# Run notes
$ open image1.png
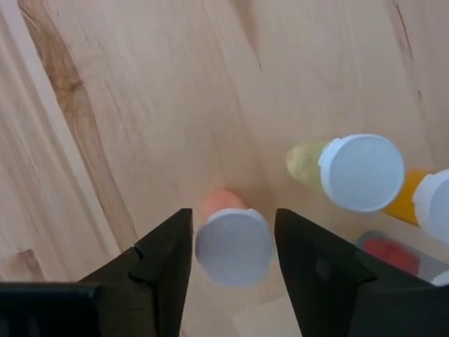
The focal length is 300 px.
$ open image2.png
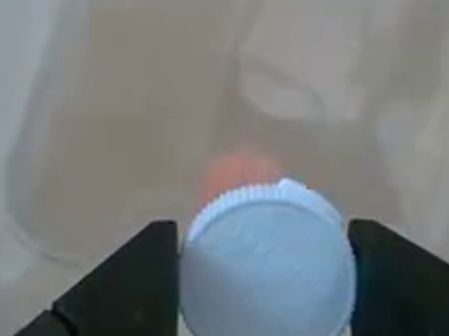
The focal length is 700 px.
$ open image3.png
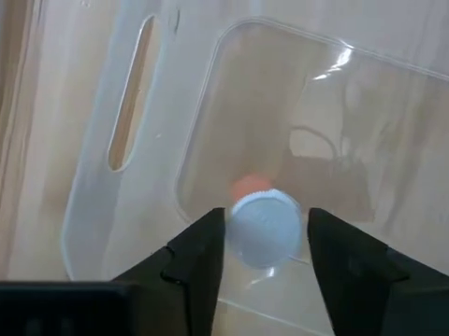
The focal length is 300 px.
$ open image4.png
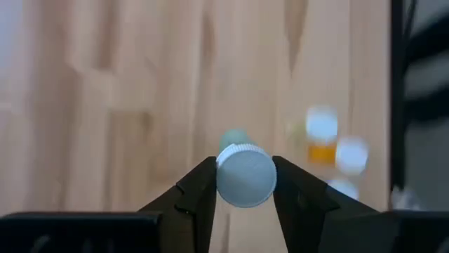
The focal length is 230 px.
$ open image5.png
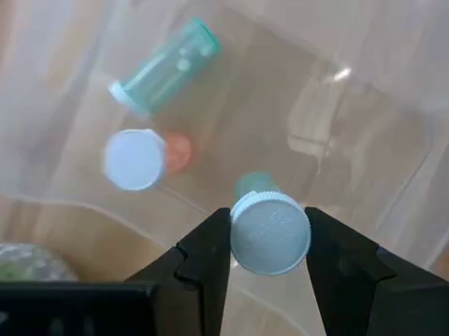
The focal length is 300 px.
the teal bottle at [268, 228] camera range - 9.3 centimetres
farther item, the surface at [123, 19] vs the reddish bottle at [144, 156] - the surface at [123, 19]
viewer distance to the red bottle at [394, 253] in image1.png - 15.7 centimetres
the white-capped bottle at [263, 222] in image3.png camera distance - 10.4 centimetres
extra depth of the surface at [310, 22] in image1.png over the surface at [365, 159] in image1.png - 6.0 centimetres
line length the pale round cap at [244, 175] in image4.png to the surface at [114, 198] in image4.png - 19.8 centimetres
